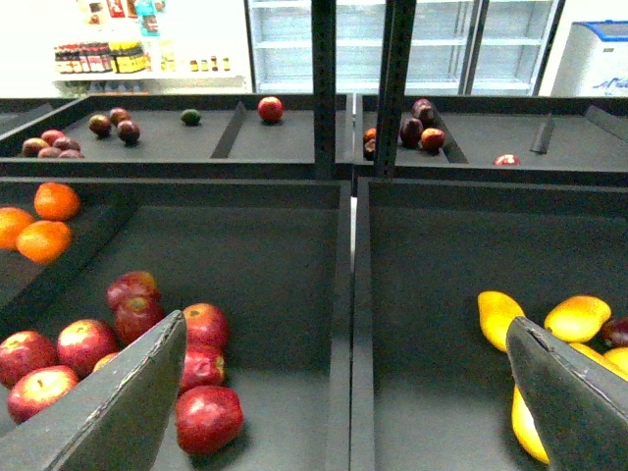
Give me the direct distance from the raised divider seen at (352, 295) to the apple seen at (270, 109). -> Approx. 104.5 cm
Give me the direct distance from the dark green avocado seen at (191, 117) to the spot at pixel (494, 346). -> Approx. 132.1 cm
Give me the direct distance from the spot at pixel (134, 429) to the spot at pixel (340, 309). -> Approx. 53.8 cm
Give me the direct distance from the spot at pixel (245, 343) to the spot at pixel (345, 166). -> Approx. 58.4 cm
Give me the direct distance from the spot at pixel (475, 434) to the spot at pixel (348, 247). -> Approx. 37.1 cm
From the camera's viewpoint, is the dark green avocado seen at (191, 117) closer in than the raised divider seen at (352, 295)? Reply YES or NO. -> NO
